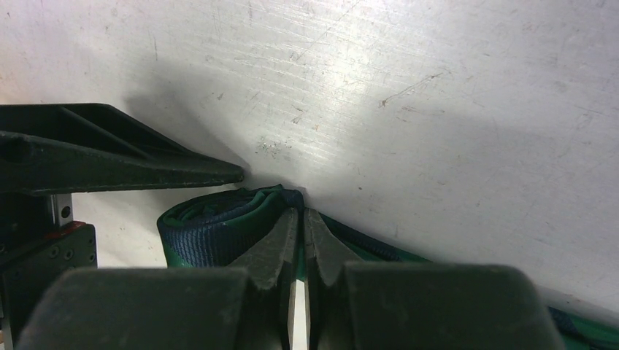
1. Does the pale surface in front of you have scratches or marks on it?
Yes, it does.
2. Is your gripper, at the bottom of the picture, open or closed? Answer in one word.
Closed
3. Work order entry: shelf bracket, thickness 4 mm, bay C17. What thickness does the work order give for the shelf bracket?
The work order gives a thickness of 4 mm.
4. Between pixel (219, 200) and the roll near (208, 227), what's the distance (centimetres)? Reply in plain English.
roughly 2.6cm
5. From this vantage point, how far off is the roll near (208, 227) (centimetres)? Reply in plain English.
Approximately 12.2cm.
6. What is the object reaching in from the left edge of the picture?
It is a black, tapered finger that looks like part of another gripper.
